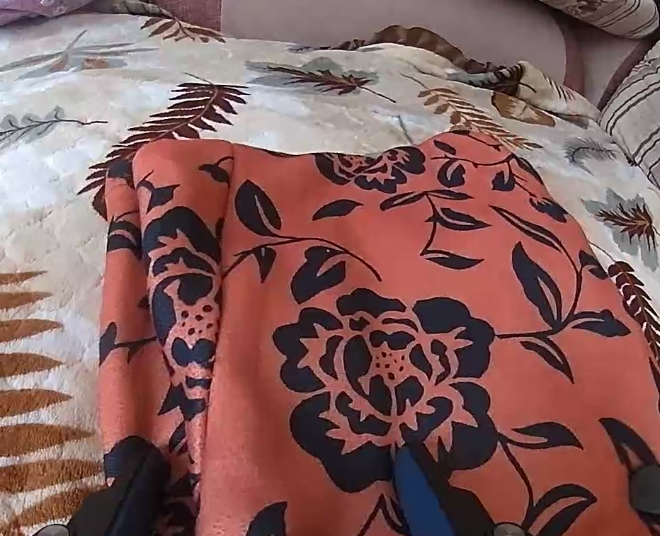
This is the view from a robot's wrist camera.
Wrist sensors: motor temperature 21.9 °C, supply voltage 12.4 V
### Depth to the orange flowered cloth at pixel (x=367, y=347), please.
0.128 meters.

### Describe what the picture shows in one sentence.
A folded coral-orange cloth with dark navy flowers lies on a cream blanket patterned with leaves and feathers, with dark gripper tips at the bottom edge.

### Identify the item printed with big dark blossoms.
A folded piece of orange cloth

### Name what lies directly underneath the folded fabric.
A cream leaf-patterned blanket

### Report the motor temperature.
21.9 °C

